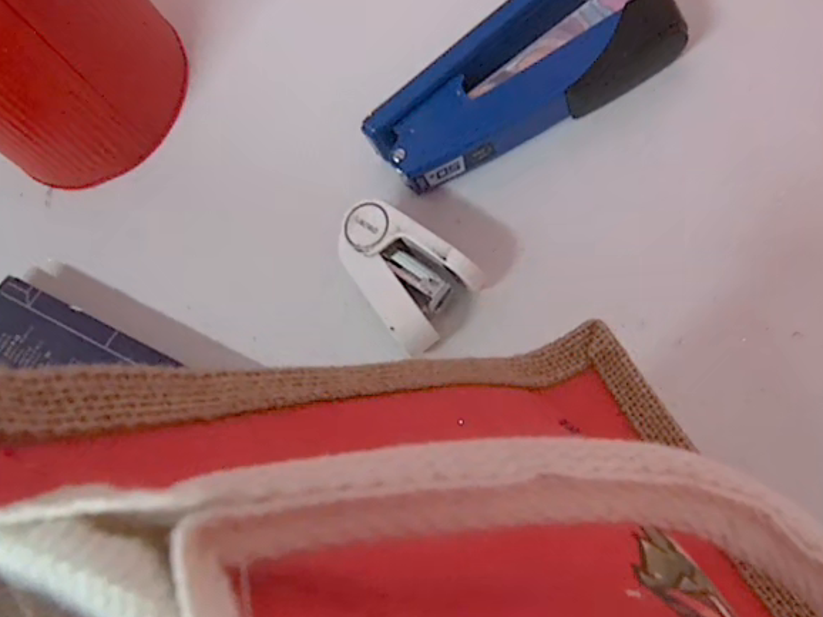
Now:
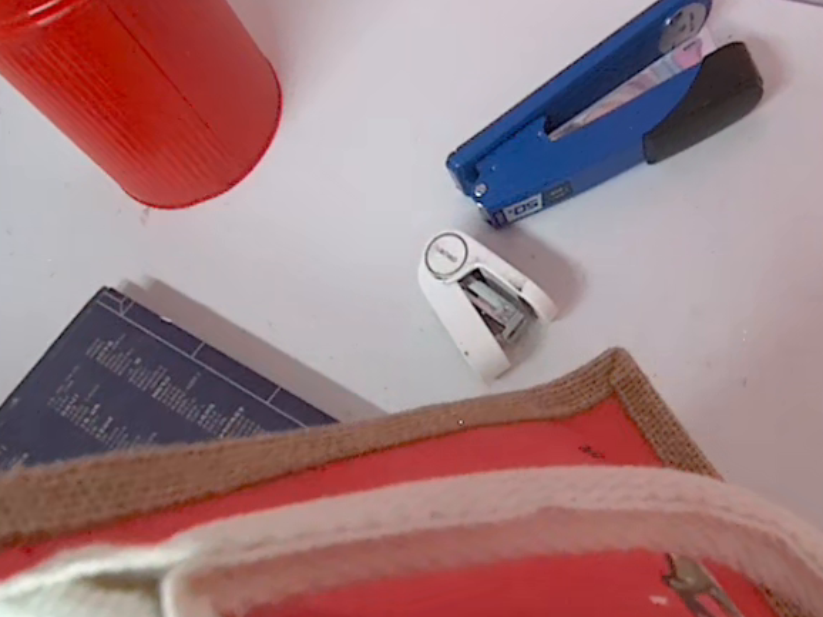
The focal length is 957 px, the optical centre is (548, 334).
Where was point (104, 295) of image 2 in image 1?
[9, 286]
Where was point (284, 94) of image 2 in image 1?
[189, 61]
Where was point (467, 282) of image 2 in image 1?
[390, 253]
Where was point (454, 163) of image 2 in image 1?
[370, 127]
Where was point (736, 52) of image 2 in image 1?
out of view
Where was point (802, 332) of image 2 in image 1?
[736, 287]
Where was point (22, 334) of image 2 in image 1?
out of view
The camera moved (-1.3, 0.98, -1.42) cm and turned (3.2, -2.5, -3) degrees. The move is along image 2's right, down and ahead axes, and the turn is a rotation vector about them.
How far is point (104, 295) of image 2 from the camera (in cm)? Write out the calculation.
In image 1: (9, 286)
Lens distortion: small
With the camera's turn undone = (9, 286) rotated by (-3.2, 2.5, 3) degrees = (65, 314)
Parallax in x = 65 - 104 = -39 px
Pixels from centre = 65 - 548 = -483 px
Depth = (focal length * move right - pixels from centre * move ahead) / parallax = (957 * (-1.3) - (-483) * (-1.42)) / (-39) = (-1244.1 - 685.86) / (-39) = -1929.96 / (-39) = 49.5 cm
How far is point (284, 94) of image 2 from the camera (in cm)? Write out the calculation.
In image 1: (189, 61)
Lens distortion: small, but non-square pixels can throw off triangulation
Depth by eye: about 54.7 cm
